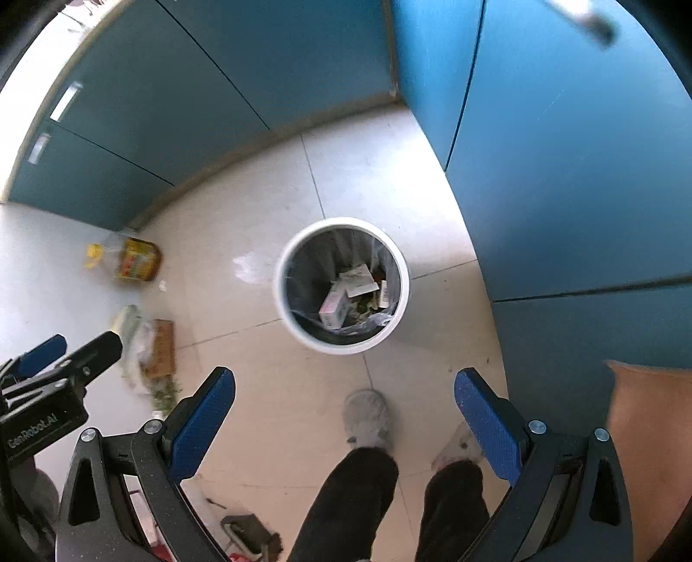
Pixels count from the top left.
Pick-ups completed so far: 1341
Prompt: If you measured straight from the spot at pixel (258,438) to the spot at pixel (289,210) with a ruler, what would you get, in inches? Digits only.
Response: 29.2

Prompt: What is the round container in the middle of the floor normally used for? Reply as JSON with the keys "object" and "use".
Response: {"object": "trash bin", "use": "holding rubbish until it is thrown out"}

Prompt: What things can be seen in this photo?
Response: In view are a lined bin with some rubbish in it, cabinets, a tiled floor, a bottle with a yellow cap, a person's legs and feet, and black gripper parts with blue pads.

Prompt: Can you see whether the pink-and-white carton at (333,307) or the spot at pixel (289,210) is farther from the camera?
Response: spot at pixel (289,210)

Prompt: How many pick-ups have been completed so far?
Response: 1341 pick-ups

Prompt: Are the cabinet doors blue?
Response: Yes, the cabinet doors are blue.

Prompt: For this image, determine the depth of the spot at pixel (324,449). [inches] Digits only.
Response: 28.6

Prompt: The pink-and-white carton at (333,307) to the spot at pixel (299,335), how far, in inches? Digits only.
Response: 4.2

